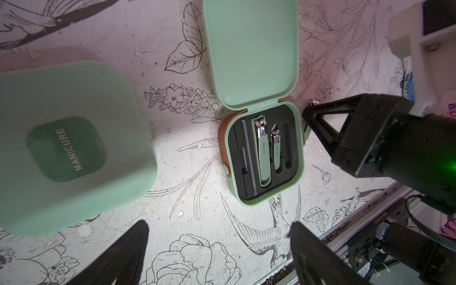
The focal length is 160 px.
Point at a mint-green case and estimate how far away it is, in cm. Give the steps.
Pixel: (78, 164)
Edge pixels: (60, 64), (81, 221)
Span in the image = sqrt((81 - 60)**2 + (221 - 64)**2) = 158 px
True span ~ 10.8 cm
Distance from the camera = focal length * true span / span in the image = 160 * 10.8 / 158 = 10.9 cm
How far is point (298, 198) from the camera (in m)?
0.25
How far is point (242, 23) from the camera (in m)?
0.17
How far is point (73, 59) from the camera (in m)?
0.13
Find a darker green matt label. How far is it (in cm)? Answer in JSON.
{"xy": [64, 143], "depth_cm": 11.4}
